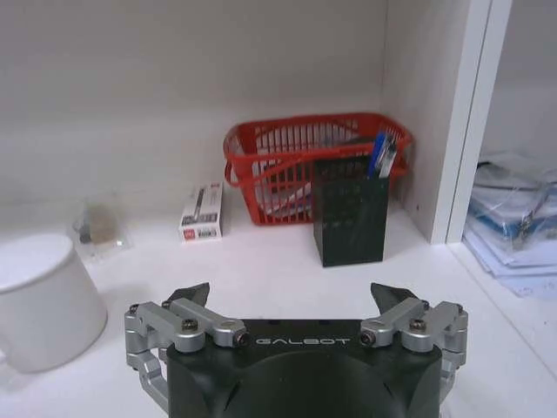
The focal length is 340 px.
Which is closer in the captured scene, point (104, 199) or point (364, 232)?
point (364, 232)

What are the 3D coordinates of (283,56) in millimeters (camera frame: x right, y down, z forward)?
(14, -245, 534)

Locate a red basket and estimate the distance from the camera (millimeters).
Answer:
(287, 166), 423 millimeters

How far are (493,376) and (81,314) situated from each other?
357mm

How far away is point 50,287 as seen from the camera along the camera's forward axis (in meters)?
0.285

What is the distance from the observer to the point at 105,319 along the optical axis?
1.149 feet

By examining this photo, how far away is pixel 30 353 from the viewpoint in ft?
0.957

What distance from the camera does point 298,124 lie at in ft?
1.886

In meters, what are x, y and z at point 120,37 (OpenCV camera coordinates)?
(-0.236, -0.267, 0.516)

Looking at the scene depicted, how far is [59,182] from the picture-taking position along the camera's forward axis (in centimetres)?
63.1

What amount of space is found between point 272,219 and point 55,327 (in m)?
0.283

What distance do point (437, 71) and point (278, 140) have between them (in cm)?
27.9

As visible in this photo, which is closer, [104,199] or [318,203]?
[318,203]

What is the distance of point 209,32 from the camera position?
1.693 feet

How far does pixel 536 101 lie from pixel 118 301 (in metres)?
0.715

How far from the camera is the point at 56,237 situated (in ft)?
1.062

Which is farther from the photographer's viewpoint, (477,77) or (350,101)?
(350,101)

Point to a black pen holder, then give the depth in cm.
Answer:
(350,221), 37.4 cm

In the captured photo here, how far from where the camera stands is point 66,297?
0.298 metres
